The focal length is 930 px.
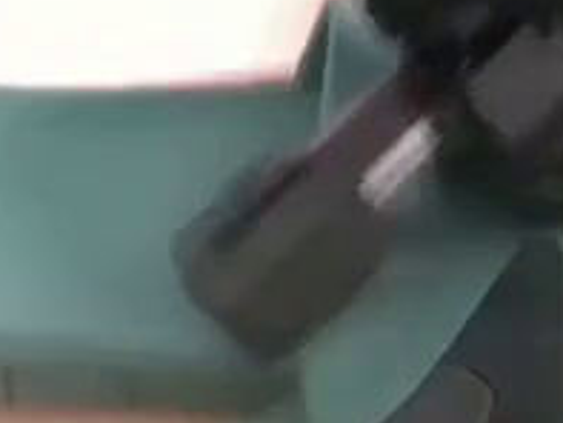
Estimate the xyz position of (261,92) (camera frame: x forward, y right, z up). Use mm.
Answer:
(254, -5, 32)

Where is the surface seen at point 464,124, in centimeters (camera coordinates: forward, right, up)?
(18.0, 3.6, 1.7)

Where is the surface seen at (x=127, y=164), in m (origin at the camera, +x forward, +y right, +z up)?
(0.242, -0.037, 0.012)

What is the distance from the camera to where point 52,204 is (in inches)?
9.24

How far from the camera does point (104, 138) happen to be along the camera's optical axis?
0.25 meters

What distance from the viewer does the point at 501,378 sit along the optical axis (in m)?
0.07

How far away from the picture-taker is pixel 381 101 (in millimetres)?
185

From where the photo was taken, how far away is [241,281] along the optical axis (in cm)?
16.7

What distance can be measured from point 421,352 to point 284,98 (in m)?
0.09

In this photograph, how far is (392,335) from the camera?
19.3 cm

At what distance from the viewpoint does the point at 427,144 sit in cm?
18.2

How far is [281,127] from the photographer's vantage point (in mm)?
245

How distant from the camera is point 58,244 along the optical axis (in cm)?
22.7
